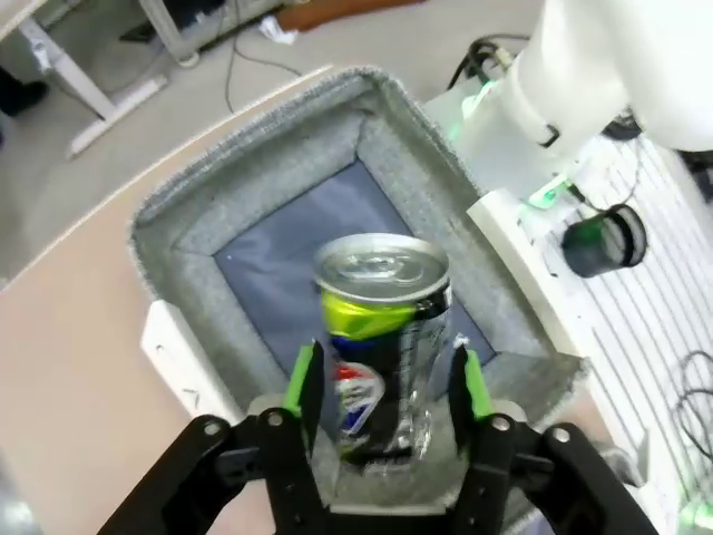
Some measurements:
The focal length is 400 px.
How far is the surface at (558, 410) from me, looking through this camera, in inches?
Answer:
Somewhere near 9.4 inches.
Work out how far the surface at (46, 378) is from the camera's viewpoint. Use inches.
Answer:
The depth is 12.6 inches.
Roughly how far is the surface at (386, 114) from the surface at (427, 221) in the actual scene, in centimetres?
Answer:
About 9.3 centimetres.
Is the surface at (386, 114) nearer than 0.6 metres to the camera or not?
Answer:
yep
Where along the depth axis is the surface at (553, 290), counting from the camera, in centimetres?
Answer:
I'd estimate 25.2 centimetres.
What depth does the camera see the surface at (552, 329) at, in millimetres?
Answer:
It's 257 millimetres away.
